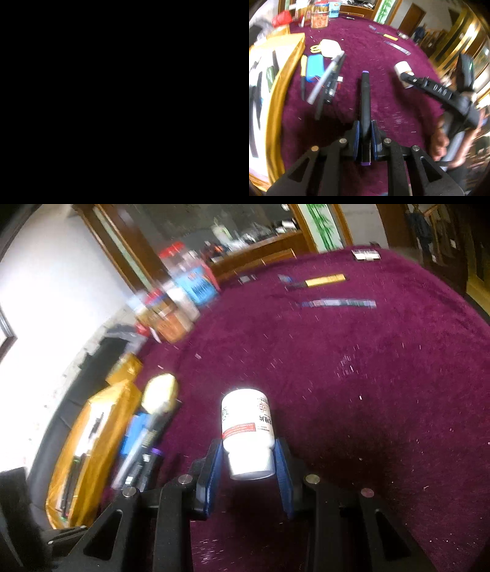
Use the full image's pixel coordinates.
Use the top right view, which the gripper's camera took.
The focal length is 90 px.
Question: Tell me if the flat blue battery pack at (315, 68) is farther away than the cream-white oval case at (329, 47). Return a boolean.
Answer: False

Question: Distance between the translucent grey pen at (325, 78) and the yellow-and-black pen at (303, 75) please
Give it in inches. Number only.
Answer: 1.9

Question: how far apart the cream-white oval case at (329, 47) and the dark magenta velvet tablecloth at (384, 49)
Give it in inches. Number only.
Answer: 8.0

